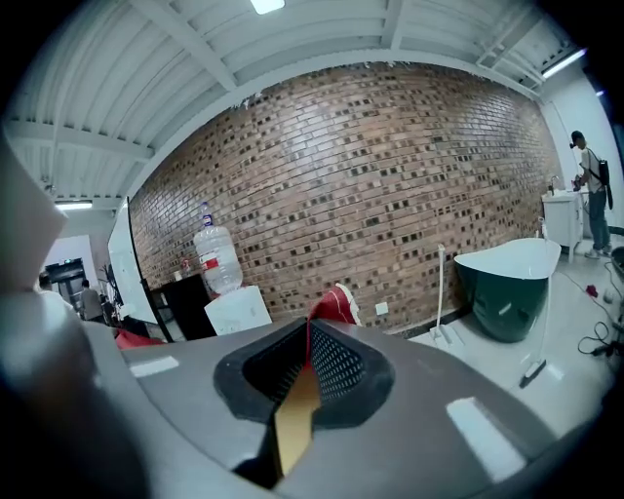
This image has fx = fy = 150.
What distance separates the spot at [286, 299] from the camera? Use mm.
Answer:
Relative to the camera, the spot at [286, 299] sits at a depth of 1135 mm.
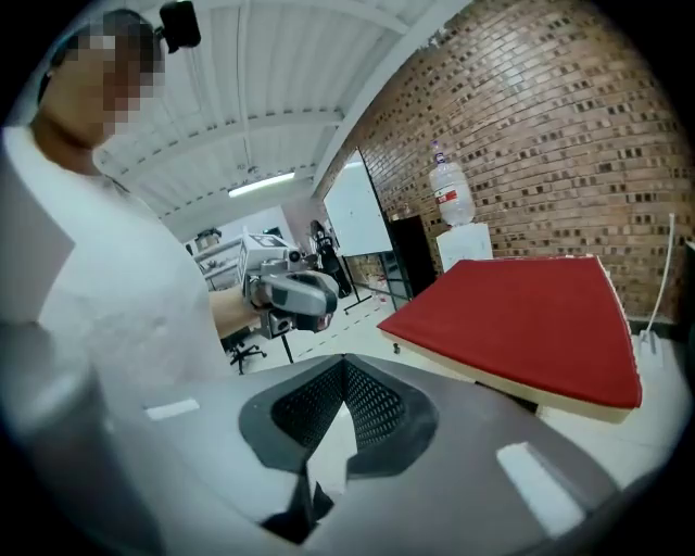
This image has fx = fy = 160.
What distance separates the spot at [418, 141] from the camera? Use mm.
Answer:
Relative to the camera, the spot at [418, 141] sits at a depth of 1197 mm.
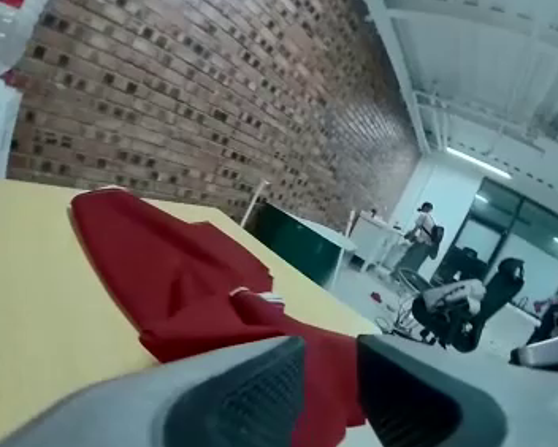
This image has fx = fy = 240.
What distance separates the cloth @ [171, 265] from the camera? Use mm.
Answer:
Relative to the camera, the cloth @ [171, 265] sits at a depth of 336 mm.
